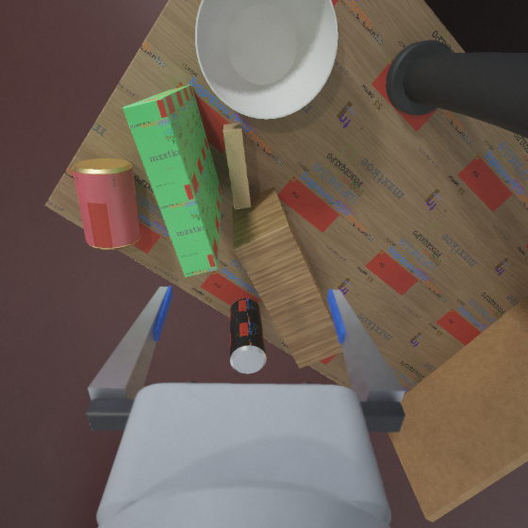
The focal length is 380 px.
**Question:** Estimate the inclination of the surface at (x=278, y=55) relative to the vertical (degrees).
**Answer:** 90°

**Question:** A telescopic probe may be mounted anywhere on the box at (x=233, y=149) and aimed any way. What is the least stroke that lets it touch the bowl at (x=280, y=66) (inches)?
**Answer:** 0.7 in

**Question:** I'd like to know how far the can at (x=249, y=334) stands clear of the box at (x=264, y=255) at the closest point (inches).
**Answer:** 1.5 in

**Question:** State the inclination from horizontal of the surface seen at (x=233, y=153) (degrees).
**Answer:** 0°

